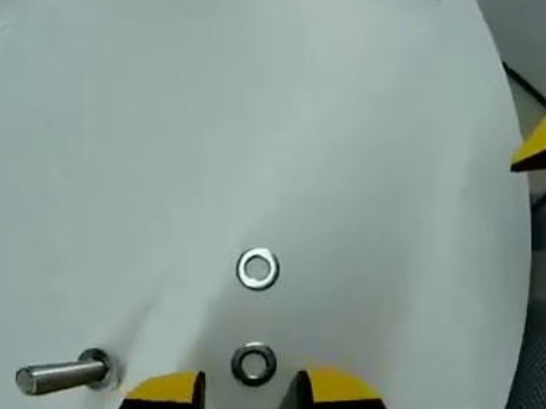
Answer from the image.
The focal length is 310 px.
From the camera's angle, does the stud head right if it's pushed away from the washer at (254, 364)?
no
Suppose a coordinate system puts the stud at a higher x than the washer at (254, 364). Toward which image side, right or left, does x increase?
left
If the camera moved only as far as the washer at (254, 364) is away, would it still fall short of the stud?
no
